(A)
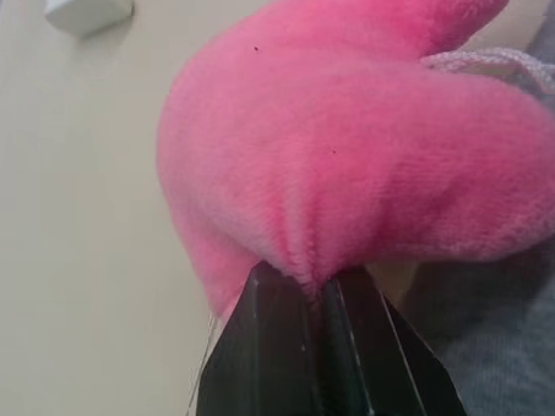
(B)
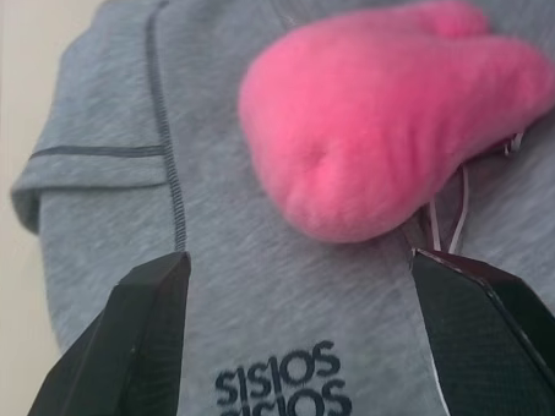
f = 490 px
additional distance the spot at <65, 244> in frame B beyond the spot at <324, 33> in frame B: 6.4 cm.
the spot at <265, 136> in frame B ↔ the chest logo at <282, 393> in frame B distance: 7.4 cm.
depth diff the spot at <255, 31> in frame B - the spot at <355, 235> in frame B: 9.4 cm.
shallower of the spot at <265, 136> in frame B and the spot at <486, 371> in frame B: The spot at <486, 371> in frame B.
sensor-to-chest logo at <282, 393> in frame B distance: 13.9 cm.
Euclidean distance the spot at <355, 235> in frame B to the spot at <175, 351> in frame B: 6.4 cm.
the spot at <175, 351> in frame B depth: 8.2 cm.
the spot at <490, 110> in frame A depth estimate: 7.7 cm.
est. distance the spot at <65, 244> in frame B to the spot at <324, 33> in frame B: 13.8 cm.
